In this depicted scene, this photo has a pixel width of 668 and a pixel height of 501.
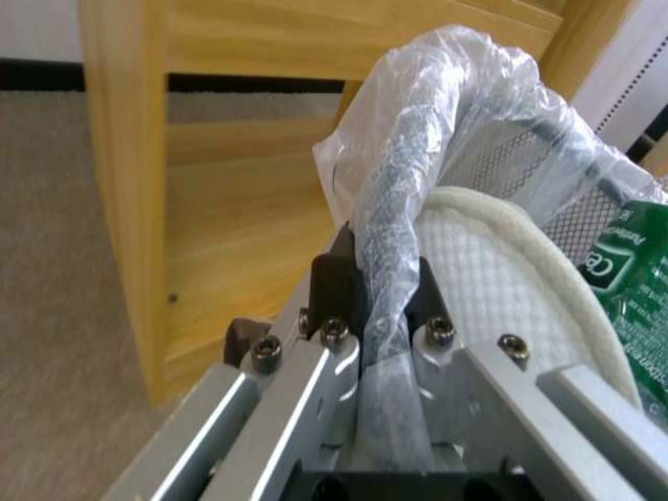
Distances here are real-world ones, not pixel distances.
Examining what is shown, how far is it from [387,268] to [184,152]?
2.020ft

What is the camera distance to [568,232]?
0.761ft

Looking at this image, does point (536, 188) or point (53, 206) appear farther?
point (53, 206)

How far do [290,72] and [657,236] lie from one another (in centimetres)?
31.2

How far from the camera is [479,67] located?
0.560 ft

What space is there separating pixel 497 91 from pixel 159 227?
27.3cm

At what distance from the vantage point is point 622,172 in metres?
0.219

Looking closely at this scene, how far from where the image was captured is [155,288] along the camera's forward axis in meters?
0.341

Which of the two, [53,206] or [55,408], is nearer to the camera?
[55,408]

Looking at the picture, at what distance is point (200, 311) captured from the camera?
473 millimetres

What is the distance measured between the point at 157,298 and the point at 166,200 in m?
0.250

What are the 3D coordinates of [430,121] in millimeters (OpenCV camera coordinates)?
(37, -37, 127)

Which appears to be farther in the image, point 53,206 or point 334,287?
point 53,206

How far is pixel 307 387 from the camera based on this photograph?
81 millimetres

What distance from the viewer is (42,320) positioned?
0.480 m

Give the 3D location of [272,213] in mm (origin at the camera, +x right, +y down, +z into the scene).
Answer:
(-110, -54, 624)

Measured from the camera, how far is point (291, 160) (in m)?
0.731

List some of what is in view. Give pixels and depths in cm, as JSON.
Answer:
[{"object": "white slipper", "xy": [487, 257], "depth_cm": 18.7}]
